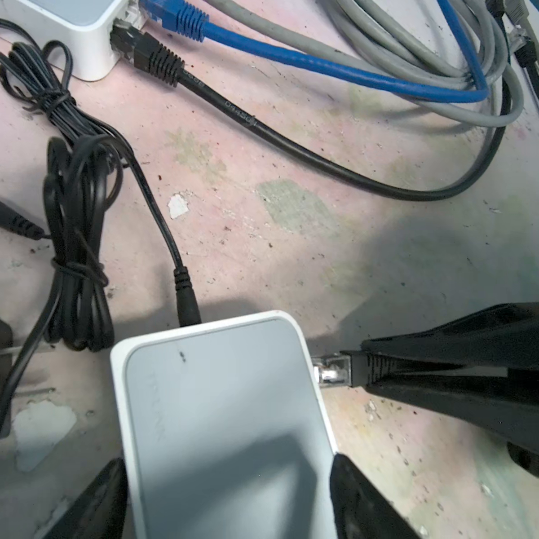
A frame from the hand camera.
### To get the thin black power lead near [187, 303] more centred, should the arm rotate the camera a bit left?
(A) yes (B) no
A

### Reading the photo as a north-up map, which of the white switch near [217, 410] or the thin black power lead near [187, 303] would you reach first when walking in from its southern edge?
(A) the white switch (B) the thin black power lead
A

